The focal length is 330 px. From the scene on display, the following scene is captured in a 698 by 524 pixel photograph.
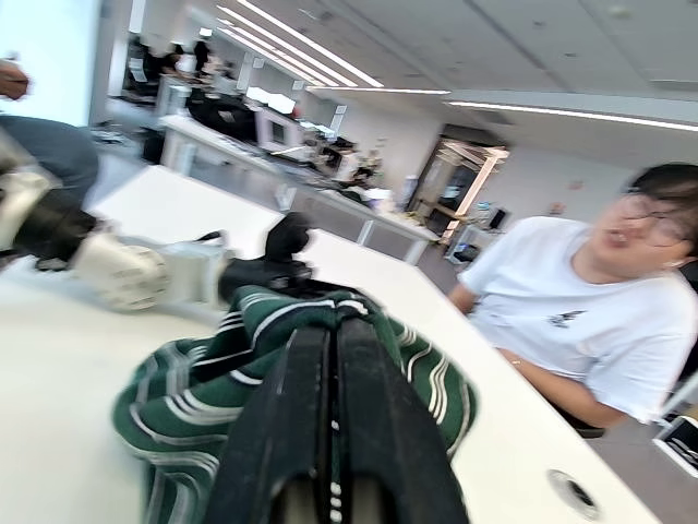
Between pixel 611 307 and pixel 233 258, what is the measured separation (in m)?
0.824

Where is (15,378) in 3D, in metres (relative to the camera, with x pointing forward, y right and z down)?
(0.225, -0.227, 0.063)

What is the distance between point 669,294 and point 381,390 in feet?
3.084

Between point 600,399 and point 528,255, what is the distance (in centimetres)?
36.7

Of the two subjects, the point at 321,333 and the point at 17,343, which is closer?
the point at 321,333

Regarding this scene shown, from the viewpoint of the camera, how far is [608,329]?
0.741 metres

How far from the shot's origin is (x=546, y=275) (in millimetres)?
822

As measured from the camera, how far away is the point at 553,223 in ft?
2.761

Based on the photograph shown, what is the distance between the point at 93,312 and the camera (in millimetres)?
302

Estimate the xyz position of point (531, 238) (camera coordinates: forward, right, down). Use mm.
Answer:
(860, 484, -126)

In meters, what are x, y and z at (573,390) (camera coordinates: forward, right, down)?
(0.773, 0.532, 0.240)

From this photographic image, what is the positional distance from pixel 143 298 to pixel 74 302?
56mm

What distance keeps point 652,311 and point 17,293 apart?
1.035m

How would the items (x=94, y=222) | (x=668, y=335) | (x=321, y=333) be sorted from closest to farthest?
(x=321, y=333)
(x=94, y=222)
(x=668, y=335)

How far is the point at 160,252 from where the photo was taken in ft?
1.031

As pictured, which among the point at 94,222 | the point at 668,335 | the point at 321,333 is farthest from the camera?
the point at 668,335

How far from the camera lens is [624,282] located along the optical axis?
741 millimetres

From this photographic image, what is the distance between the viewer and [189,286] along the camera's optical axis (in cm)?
32.5

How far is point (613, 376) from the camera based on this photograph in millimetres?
743

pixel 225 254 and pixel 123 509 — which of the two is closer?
pixel 123 509

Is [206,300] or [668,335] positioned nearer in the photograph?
[206,300]

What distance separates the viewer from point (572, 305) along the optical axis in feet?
2.575

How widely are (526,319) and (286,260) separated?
72.8 cm
